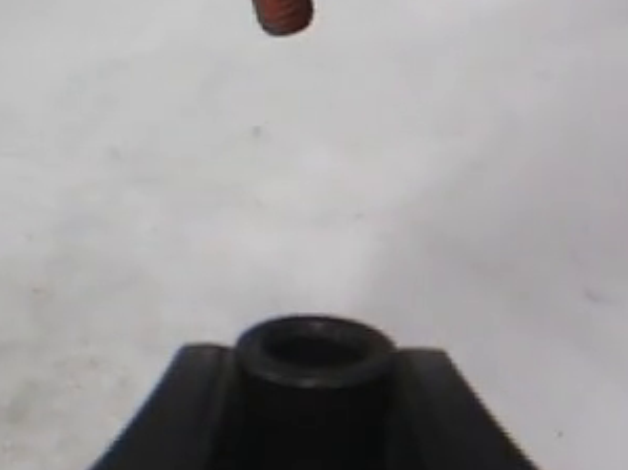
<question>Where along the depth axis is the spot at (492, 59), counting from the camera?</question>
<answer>Approx. 55.6 centimeters.</answer>
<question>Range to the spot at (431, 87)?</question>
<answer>Approx. 53.2 centimeters.</answer>
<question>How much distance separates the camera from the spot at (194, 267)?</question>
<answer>Approx. 42.3 centimeters.</answer>
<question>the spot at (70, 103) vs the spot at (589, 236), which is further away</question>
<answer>The spot at (70, 103).</answer>
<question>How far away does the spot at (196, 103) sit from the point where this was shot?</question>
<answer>Approx. 52.3 centimeters.</answer>
